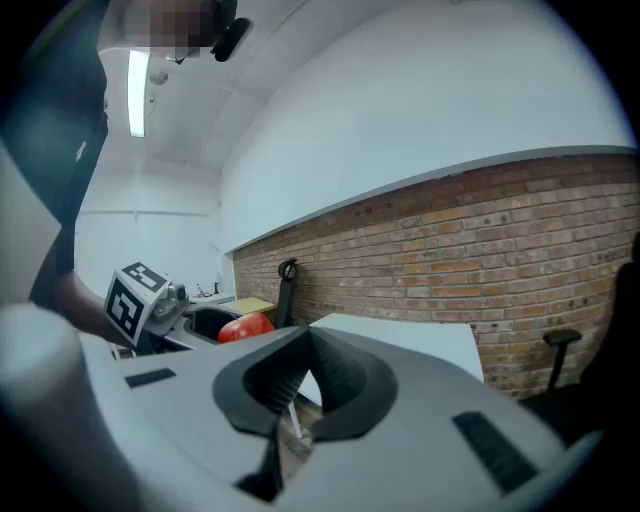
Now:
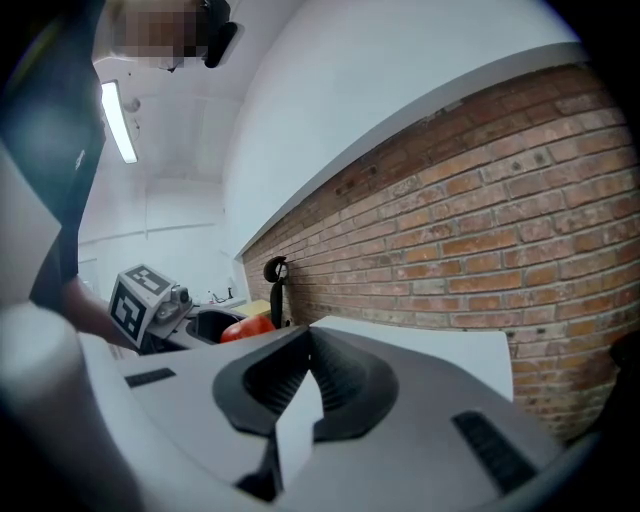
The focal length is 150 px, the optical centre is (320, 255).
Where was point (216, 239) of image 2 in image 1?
[206, 231]
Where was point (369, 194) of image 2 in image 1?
[383, 222]
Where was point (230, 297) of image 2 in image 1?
[216, 292]
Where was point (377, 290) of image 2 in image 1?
[379, 293]
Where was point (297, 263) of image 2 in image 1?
[305, 266]
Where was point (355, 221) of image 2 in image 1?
[368, 239]
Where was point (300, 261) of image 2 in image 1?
[309, 265]
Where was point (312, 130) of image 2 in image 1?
[351, 164]
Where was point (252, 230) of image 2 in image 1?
[260, 230]
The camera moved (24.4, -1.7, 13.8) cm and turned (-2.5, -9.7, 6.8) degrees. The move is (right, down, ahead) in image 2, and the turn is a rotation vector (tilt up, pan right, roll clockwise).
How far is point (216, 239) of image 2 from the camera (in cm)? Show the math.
Match in image 1: (206, 231)
Lens distortion: too large to triangulate
Depth by eye ~ 238.4 cm
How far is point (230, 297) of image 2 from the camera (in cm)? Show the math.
Match in image 1: (216, 292)
Lens distortion: too large to triangulate
Depth by eye ~ 230.2 cm
